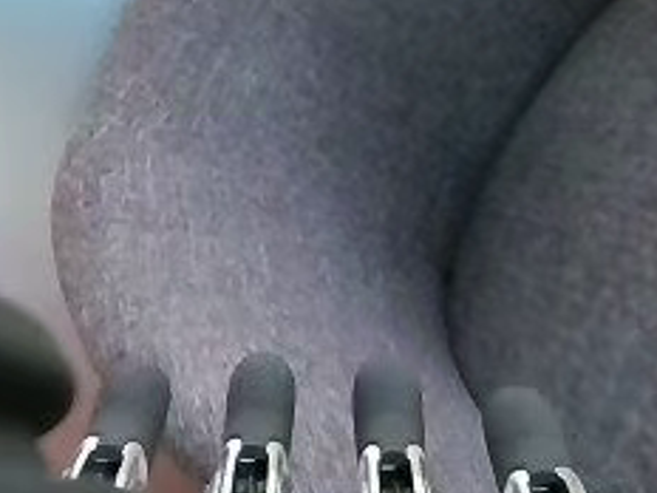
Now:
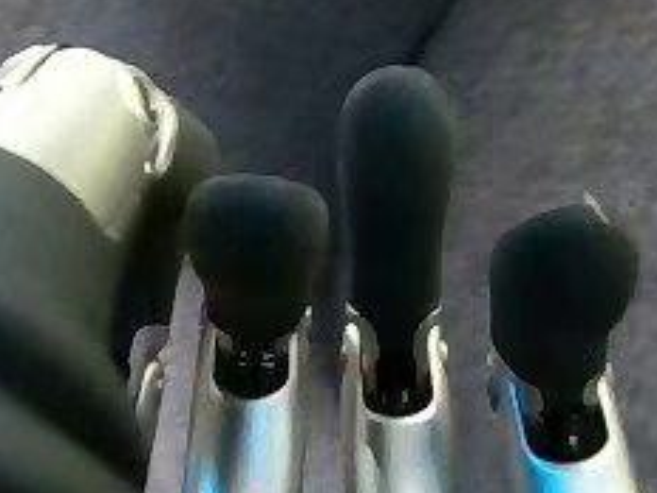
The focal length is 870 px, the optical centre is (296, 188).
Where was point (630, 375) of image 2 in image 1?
out of view
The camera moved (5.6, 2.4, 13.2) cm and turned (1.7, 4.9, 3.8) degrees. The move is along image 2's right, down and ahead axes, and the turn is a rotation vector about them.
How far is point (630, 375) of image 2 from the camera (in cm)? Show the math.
Match in image 1: out of view, so can't triangulate
Depth ≈ 37.0 cm
